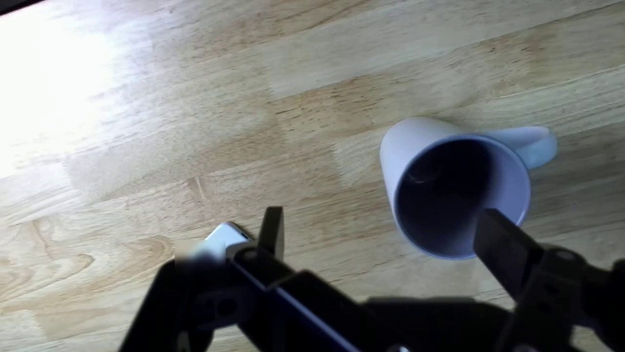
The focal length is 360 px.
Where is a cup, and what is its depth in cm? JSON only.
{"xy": [454, 170], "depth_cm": 32.8}
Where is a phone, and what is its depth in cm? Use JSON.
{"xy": [226, 235], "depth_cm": 37.2}
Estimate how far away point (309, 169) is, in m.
0.354
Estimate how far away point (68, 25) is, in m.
0.326
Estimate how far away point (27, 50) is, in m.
0.334
